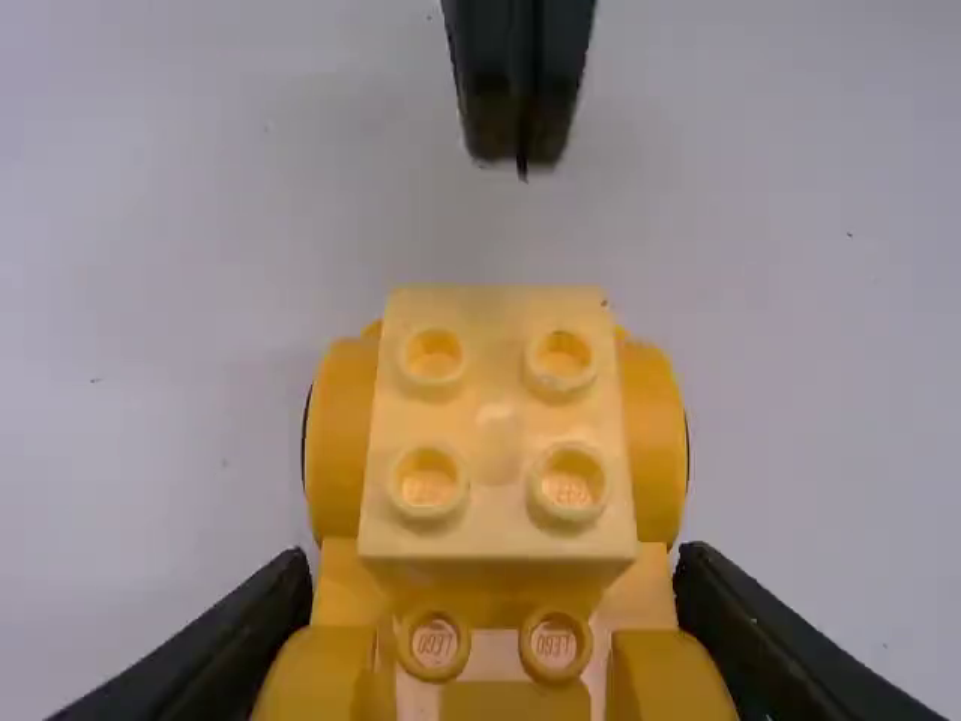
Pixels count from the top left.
1. Estimate the left/right move needed to align the gripper with the rounded yellow block at 655,428. (Unit: inches) Use a full sentence.
Centering the tool tip on the rounded yellow block at 655,428 calls for a sideways translation of 0.9 inches right.
2. Can you tell how far the rounded yellow block at 655,428 is from the camera? (Unit: inches) Use a full sentence.
The depth at the rounded yellow block at 655,428 is 3.3 inches.
